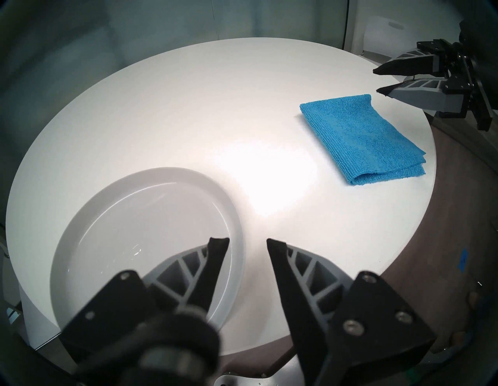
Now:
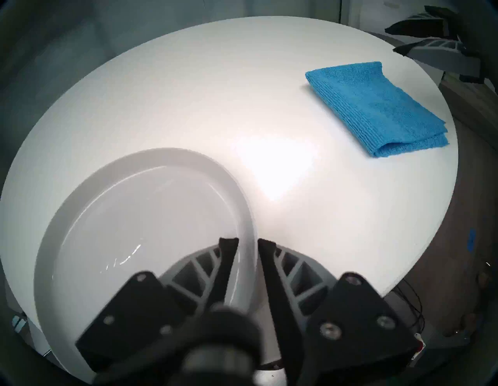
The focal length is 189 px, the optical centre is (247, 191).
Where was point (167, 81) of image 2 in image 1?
[176, 99]
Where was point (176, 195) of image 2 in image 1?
[181, 207]
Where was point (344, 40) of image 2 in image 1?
[341, 68]
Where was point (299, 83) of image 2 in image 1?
[294, 112]
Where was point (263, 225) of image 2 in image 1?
[252, 237]
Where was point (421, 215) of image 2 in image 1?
[387, 237]
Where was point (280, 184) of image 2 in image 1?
[269, 204]
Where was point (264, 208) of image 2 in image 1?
[254, 223]
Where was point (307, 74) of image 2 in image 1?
[301, 106]
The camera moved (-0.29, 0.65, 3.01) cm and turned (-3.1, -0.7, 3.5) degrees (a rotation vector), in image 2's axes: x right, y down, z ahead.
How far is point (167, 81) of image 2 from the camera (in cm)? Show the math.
Same point in image 1: (176, 99)
Lens distortion: too large to triangulate
Depth by eye ≈ 31.0 cm
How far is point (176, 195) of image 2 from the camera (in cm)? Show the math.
Same point in image 1: (181, 207)
Lens distortion: small
Corrected for the turn = (181, 207) rotated by (3.1, 0.7, -3.5) degrees = (185, 201)
Shift in x = 185 − 176 = 9 px, too small to triangulate
Depth by eye ≈ 16.2 cm
